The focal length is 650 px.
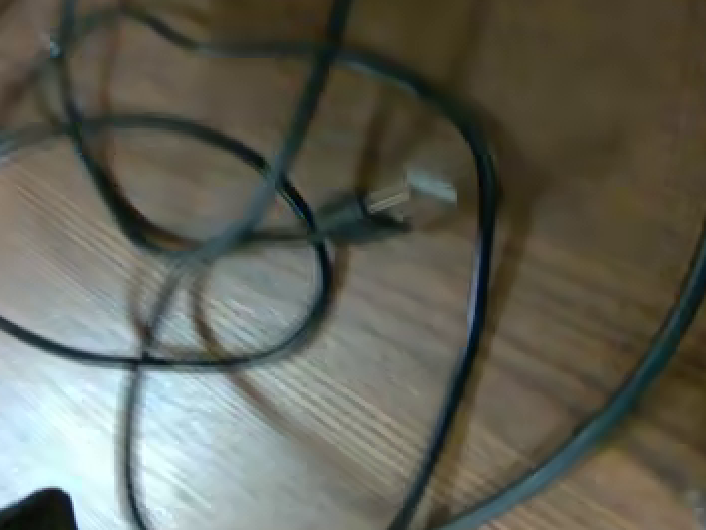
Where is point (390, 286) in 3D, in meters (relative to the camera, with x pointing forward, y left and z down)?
(0.151, -0.009, 0.005)

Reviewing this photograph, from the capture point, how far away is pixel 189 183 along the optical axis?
18.5 cm

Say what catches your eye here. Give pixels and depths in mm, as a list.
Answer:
- small plug (408,191): 150 mm

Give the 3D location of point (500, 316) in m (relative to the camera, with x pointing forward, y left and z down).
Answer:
(0.137, -0.032, 0.011)

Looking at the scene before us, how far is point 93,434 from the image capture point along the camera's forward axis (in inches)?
7.93

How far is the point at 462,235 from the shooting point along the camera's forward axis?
0.468 feet

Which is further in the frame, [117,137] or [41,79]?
[41,79]

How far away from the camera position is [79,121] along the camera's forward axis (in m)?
0.21

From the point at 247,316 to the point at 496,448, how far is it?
7.3 cm

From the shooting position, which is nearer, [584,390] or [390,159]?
[584,390]

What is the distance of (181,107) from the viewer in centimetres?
18.7

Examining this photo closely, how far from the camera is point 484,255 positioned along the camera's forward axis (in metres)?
0.14

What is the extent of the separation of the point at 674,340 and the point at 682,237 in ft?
0.06

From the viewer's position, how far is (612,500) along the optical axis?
0.12 metres

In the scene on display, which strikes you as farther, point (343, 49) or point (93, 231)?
point (93, 231)

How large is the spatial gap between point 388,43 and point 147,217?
0.09 metres

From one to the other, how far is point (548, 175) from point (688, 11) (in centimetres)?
4.0

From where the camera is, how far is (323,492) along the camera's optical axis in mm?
158
